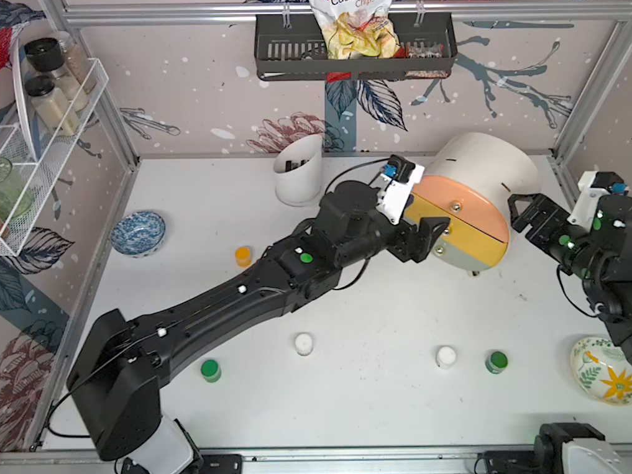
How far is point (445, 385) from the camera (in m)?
0.85
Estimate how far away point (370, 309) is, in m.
0.93
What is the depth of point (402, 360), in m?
0.87
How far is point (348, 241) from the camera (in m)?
0.57
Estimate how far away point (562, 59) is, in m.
1.09
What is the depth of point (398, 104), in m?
1.18
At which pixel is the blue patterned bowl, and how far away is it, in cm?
(139, 233), 104.8 cm
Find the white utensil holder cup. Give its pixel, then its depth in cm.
(297, 162), 110.8 cm
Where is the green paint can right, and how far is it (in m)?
(497, 363), 0.839 m
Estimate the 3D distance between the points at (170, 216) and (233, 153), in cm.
26.8
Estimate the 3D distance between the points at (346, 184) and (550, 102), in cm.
85.6
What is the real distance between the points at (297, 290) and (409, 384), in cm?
43.5
